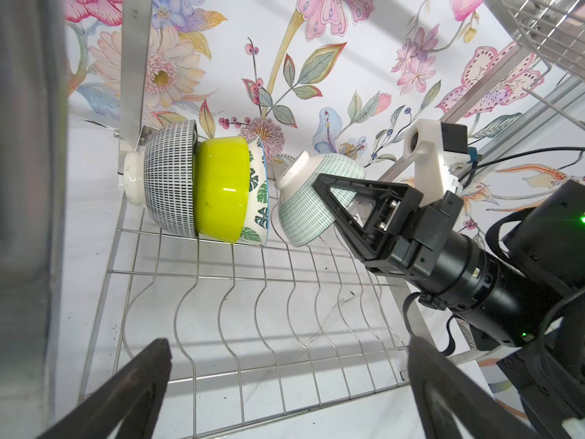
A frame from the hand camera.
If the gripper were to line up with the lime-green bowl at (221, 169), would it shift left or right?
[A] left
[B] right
[A]
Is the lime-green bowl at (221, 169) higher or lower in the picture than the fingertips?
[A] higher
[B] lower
[A]
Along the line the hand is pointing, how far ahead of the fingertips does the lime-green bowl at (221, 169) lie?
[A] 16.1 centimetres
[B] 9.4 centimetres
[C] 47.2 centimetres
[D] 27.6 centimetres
[A]
